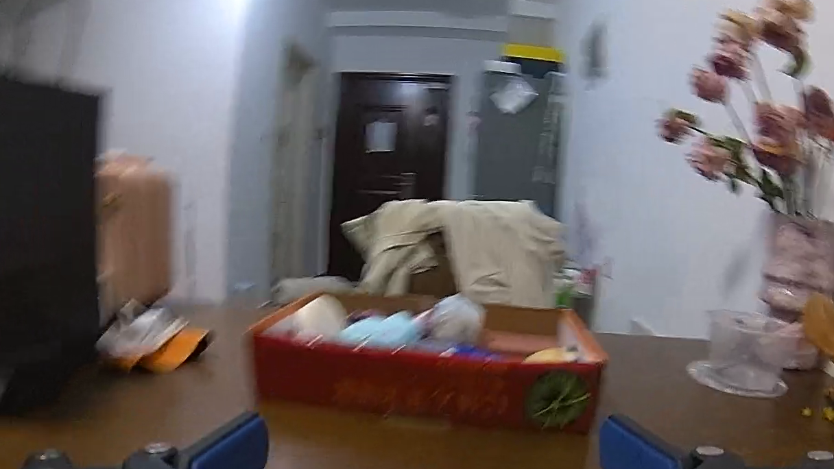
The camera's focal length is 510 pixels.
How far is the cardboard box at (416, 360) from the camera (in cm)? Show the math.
Actual span ≈ 32.4 cm
Edges: (248, 349), (602, 373)
Span in the image = √((602 - 248)² + (373 - 349)²) = 355 px
Depth = focal length × actual span / span in the image = 510 × 32.4 / 355 = 46.5 cm
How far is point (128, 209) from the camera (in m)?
0.640
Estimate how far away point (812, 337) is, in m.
0.476
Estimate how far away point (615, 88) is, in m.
1.940
